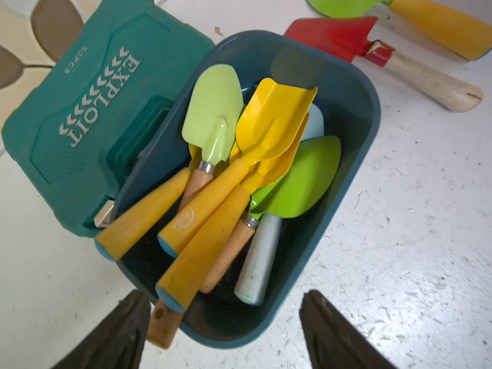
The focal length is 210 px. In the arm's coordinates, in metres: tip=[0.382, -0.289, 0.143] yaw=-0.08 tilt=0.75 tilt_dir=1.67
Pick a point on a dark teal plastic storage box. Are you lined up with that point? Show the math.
Dark teal plastic storage box: at (223, 323)
Where the gripper would land, going straight down: (242, 274)
Gap right in the picture ≈ -0.018 m
Gap up in the picture ≈ -0.037 m
Picture right, in the arm's axes = (cos(yaw), sin(yaw)) = (cos(-0.08), sin(-0.08)) = (0.997, -0.080)
Picture up, in the arm's axes = (-sin(yaw), cos(yaw)) = (0.080, 0.997)
Move = gap right * picture right + gap up * picture up = -0.018 * (0.997, -0.080) + (-0.037) * (0.080, 0.997) = (-0.021, -0.035) m
New position = tip + move = (0.382, -0.289) + (-0.021, -0.035) = (0.361, -0.324) m
Distance to move = sqrt((-0.021)^2 + (-0.035)^2) = 0.041 m
Lined up (within 0.02 m)? 0.041 >= 0.02, so no
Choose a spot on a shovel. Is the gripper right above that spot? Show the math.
Shovel: at (337, 36)
Where the gripper would land, going straight down: (242, 274)
Gap right in the picture ≈ 0.111 m
Gap up in the picture ≈ 0.231 m
Picture right, in the arm's axes = (cos(yaw), sin(yaw)) = (cos(-0.08), sin(-0.08)) = (0.997, -0.080)
Picture up, in the arm's axes = (-sin(yaw), cos(yaw)) = (0.080, 0.997)
Move = gap right * picture right + gap up * picture up = 0.111 * (0.997, -0.080) + 0.231 * (0.080, 0.997) = (0.129, 0.221) m
New position = tip + move = (0.382, -0.289) + (0.129, 0.221) = (0.511, -0.068) m
Distance to move = sqrt(0.129^2 + 0.221^2) = 0.256 m
Lined up (within 0.02 m)? 0.256 >= 0.02, so no
